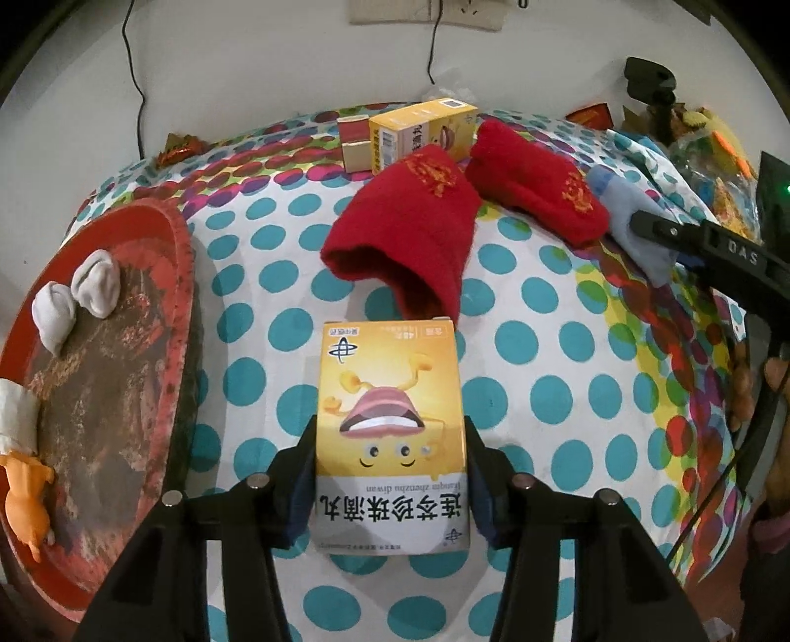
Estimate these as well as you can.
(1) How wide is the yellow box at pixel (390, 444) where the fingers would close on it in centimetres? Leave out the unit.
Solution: 4.9
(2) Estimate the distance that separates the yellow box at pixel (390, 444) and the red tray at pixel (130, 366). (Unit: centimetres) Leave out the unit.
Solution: 17.1
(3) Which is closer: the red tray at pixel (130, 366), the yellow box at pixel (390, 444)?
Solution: yellow box
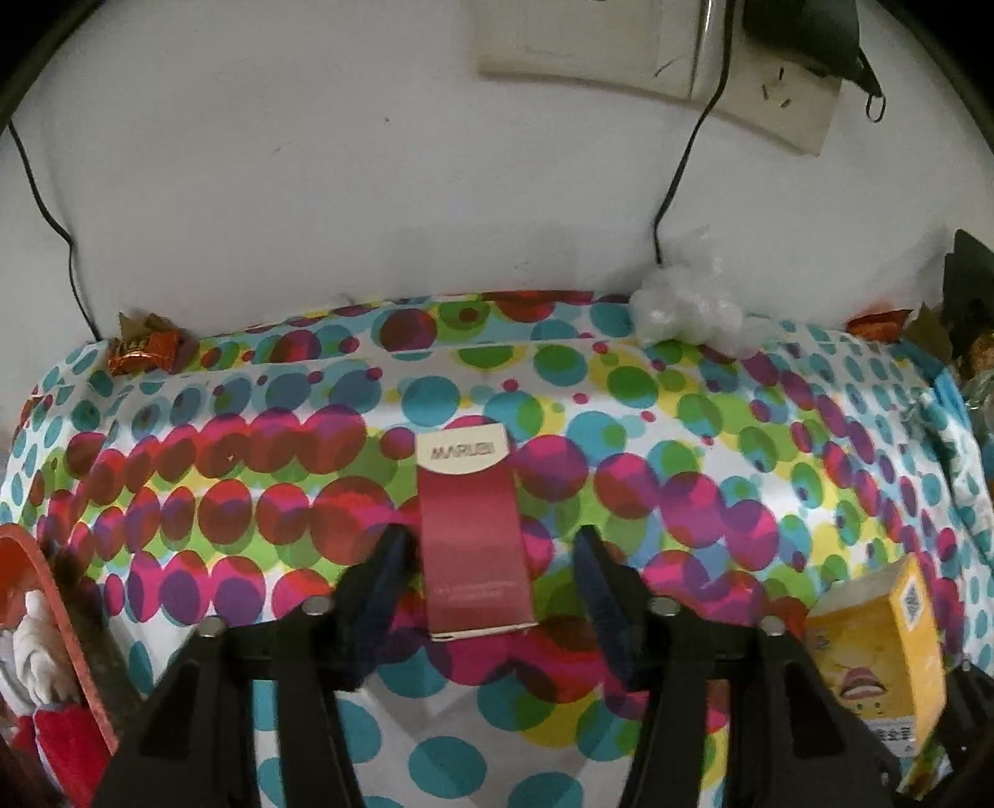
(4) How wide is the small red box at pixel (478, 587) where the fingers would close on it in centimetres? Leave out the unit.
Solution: 2.7
